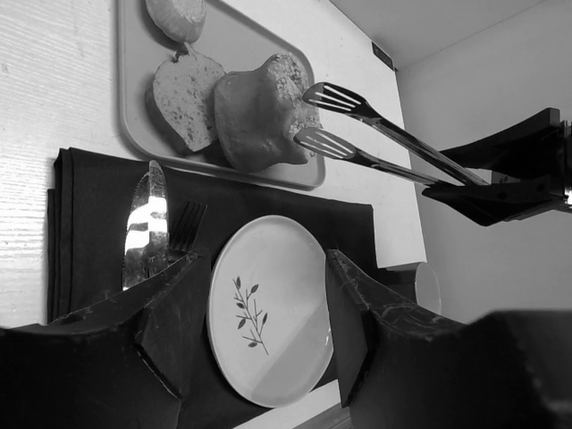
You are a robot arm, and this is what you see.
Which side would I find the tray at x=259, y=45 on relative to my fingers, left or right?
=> left
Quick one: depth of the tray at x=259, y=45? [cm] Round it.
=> 49
